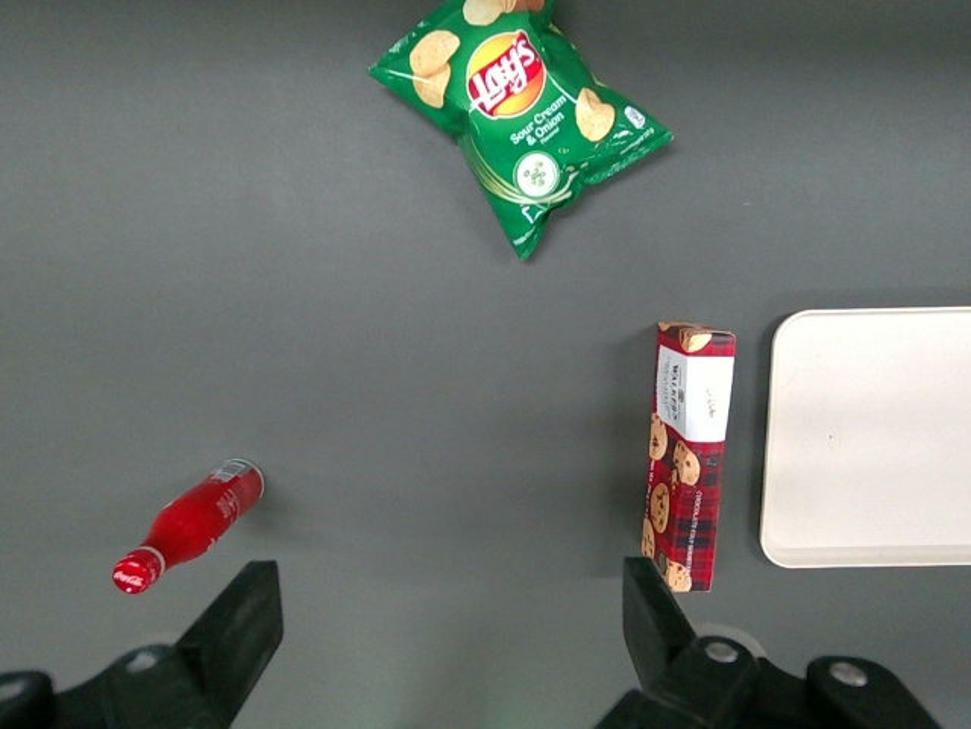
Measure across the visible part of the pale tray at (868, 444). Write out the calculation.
Physical size ≈ 26.6 cm
Edges: (865, 310), (865, 565)
Size in pixels = 565 - 310 = 255 px
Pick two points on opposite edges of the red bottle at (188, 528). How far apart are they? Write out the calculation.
Physical size ≈ 4.8 cm
Edges: (168, 506), (205, 548)
Size in pixels = sqrt((205 - 168)^2 + (548 - 506)^2) = 56 px
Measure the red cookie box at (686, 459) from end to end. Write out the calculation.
Physical size ≈ 23.8 cm
Edges: (677, 591), (697, 325)
Size in pixels = sqrt((697 - 677)^2 + (591 - 325)^2) = 267 px
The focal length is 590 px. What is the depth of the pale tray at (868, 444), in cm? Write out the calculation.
Distance from the camera = focal length * physical size / size in pixels = 590 * 26.6 / 255 = 61.5 cm
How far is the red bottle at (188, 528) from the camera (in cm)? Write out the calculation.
Distance from the camera = focal length * physical size / size in pixels = 590 * 4.8 / 56 = 50.6 cm
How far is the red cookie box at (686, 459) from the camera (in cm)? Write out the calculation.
Distance from the camera = focal length * physical size / size in pixels = 590 * 23.8 / 267 = 52.6 cm
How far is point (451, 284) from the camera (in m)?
0.56
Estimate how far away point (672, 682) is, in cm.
9.5
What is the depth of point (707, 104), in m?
0.53
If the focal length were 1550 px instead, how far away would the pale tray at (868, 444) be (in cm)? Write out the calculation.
Distance from the camera = focal length * physical size / size in pixels = 1550 * 26.6 / 255 = 161.7 cm
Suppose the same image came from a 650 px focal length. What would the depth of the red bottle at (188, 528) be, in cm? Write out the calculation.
Distance from the camera = focal length * physical size / size in pixels = 650 * 4.8 / 56 = 55.7 cm
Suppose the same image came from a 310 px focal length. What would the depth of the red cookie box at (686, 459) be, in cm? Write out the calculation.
Distance from the camera = focal length * physical size / size in pixels = 310 * 23.8 / 267 = 27.6 cm
